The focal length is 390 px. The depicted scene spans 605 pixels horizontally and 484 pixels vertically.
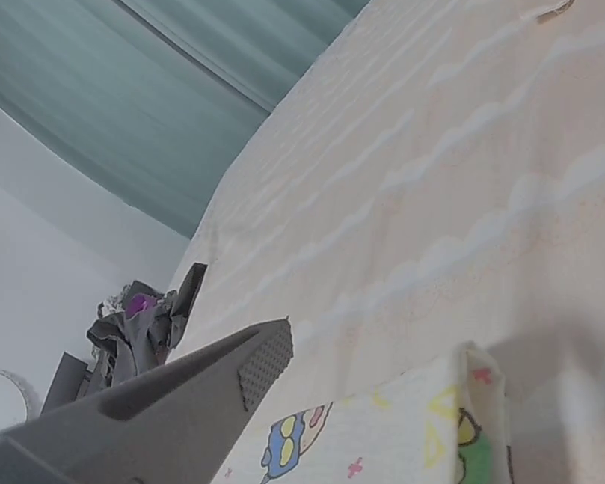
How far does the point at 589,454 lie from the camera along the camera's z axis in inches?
3.25

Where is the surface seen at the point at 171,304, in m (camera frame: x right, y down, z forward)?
(-0.275, 0.133, 0.870)

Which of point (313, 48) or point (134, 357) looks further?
point (313, 48)

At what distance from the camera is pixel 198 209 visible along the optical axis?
269.6 cm

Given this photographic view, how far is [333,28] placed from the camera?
55.35 inches

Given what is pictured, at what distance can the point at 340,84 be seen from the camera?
0.61 metres

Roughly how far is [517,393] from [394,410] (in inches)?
1.60

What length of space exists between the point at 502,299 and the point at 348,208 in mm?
187

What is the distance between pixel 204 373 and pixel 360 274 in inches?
6.67

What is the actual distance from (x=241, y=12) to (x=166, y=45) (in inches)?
17.96

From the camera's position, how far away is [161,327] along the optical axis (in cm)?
82.1

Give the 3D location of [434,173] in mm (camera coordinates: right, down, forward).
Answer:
(74, -38, 214)

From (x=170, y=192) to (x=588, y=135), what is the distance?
2.72 metres

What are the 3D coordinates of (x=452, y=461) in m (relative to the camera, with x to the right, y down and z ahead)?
(0.034, 0.060, 0.097)

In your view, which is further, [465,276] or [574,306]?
[465,276]

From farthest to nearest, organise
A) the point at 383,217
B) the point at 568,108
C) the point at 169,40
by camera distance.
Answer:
the point at 169,40 → the point at 383,217 → the point at 568,108

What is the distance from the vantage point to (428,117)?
0.25 meters

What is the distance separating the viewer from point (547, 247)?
0.12 meters

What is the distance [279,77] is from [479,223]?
5.546 ft

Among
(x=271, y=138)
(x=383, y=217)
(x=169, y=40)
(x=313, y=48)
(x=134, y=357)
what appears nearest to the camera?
(x=383, y=217)

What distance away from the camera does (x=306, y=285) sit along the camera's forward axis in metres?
0.32

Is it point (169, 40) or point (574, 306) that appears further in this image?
point (169, 40)

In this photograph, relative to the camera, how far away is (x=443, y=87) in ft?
0.83
